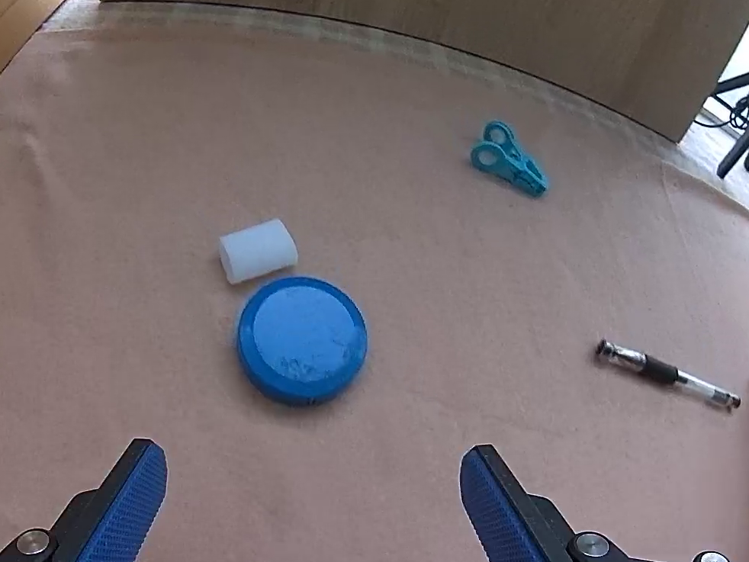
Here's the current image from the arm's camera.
If the camera photo were rotated 180 degrees, which side of the blue round lid would the teal clip appear on: left or right?
left
To help someone find the teal clip, should I tell them to look left of the blue round lid in the image?
no
To get rid of the white eraser-like block near <258, 249> with a single half-width crop, which side should I cut away, right or left?
left
